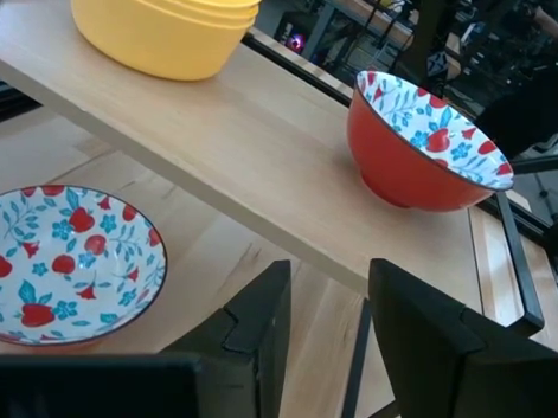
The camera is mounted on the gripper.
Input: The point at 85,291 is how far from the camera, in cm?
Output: 27.8
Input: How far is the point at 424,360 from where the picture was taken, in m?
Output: 0.071
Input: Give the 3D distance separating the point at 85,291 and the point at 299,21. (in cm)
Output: 246.2
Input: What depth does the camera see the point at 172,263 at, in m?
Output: 0.334
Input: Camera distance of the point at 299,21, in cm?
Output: 239.5
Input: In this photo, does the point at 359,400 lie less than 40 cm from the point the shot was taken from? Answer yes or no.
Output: Yes.
